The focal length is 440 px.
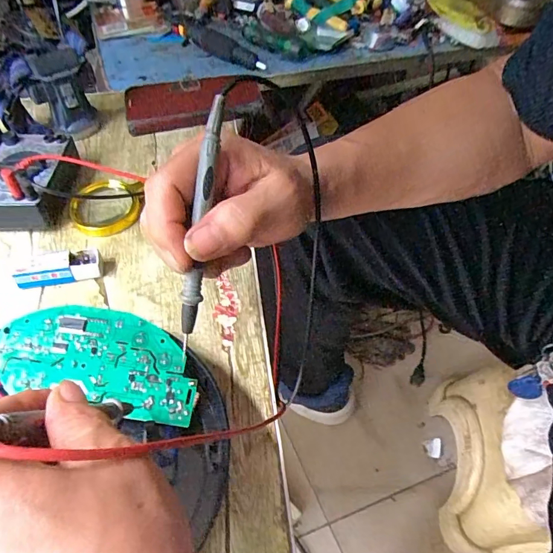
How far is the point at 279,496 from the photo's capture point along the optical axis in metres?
0.276

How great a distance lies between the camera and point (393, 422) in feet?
2.669

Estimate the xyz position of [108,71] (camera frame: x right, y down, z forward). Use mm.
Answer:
(-249, -301, 653)

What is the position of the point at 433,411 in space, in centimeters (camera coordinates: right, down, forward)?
(28.4, 24.9, 80.3)

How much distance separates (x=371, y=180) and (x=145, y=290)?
0.678 feet

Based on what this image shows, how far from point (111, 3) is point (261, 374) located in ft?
2.342

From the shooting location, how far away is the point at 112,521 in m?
0.114

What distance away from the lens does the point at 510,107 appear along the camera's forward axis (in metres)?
0.379

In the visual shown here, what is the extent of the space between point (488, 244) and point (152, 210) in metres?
0.349

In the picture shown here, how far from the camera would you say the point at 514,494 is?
0.562 meters

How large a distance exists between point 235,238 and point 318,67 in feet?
1.729

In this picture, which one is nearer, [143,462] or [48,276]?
[143,462]

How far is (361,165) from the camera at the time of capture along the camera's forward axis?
32.7 cm

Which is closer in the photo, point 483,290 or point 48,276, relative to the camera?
point 48,276

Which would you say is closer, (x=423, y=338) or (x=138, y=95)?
(x=138, y=95)

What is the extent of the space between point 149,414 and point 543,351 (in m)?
0.400

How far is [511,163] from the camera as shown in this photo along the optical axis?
0.386 m

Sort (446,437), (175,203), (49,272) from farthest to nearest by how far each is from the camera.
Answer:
(446,437) → (49,272) → (175,203)

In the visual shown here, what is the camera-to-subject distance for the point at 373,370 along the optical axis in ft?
2.841

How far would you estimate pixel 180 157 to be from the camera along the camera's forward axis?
23.9 centimetres

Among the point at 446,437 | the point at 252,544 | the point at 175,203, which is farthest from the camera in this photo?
the point at 446,437

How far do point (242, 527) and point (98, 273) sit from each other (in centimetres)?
24.3

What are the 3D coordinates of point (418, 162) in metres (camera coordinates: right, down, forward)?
(0.109, -0.087, 0.356)
